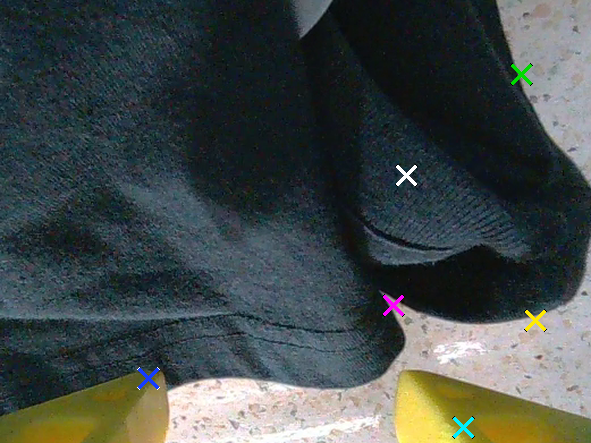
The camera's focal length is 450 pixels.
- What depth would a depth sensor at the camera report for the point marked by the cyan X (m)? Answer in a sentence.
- It's 0.067 m away.
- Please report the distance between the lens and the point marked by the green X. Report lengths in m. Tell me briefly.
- Looks like 0.122 m.
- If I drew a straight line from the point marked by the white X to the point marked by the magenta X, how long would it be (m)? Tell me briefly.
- Approximately 0.066 m.
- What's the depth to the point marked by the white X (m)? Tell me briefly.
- Roughly 0.077 m from the viewpoint.
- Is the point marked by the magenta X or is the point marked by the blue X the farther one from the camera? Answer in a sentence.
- The point marked by the magenta X is more distant.
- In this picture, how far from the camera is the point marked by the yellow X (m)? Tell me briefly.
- Maybe 0.131 m.
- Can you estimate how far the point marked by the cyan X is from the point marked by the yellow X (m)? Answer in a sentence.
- I get 0.078 m.
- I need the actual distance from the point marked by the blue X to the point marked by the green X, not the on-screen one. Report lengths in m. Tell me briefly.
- About 0.119 m.
